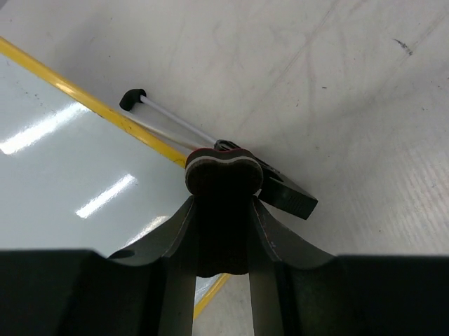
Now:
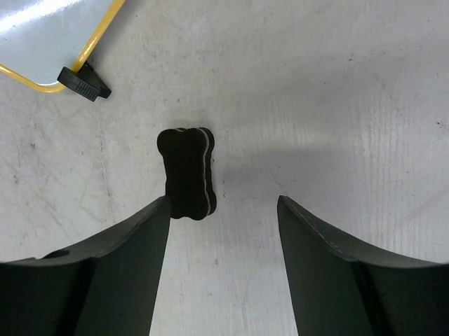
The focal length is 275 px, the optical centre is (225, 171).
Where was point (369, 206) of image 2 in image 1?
out of view
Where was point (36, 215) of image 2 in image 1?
out of view
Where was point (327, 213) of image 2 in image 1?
out of view
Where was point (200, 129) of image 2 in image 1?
out of view
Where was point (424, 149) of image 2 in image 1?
out of view
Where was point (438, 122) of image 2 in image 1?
out of view
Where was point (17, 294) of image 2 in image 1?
on the gripper
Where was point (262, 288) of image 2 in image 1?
out of view
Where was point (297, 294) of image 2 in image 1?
on the gripper
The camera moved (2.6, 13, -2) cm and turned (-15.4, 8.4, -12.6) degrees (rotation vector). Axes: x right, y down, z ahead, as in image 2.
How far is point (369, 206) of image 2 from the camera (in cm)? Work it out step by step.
In image 1: out of view, so can't triangulate
Estimated depth ≈ 18.6 cm
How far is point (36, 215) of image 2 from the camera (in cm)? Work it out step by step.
In image 1: out of view, so can't triangulate
Estimated depth ≈ 29.8 cm
